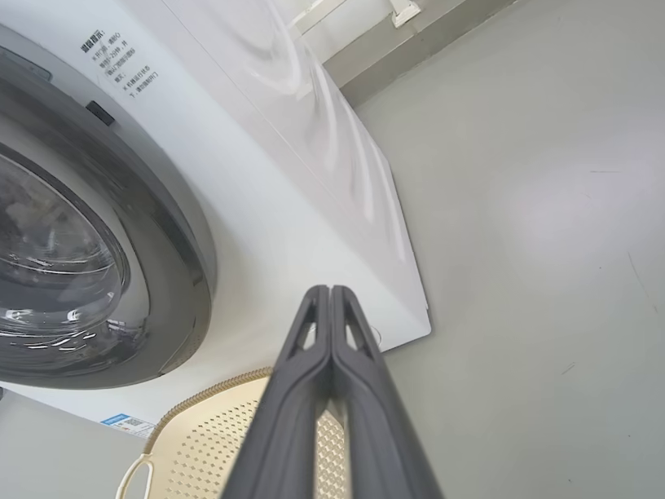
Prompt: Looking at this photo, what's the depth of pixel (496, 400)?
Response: Around 18 in.

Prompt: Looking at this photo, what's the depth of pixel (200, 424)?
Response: Around 23 in.

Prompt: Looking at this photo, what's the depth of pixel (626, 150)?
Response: Around 21 in.

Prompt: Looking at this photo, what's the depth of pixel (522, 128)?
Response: Around 26 in.

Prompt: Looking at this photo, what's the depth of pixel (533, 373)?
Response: Around 18 in.

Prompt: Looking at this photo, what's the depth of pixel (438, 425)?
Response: Around 19 in.

